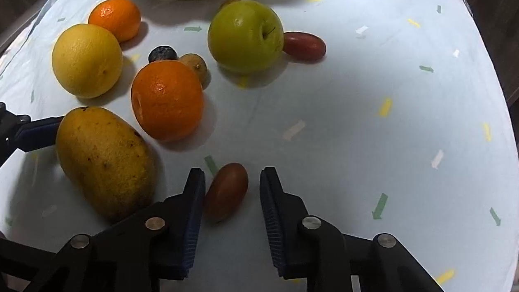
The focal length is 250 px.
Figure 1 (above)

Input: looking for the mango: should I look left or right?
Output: left
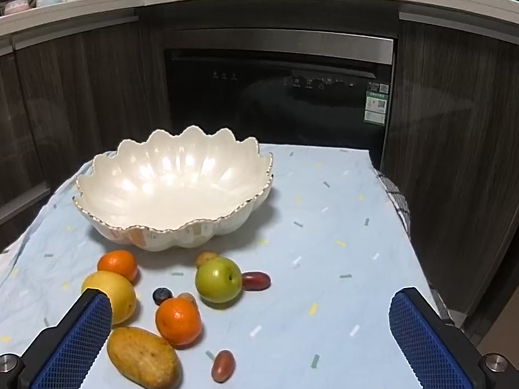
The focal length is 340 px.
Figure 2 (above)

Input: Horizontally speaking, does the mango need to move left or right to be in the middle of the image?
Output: right
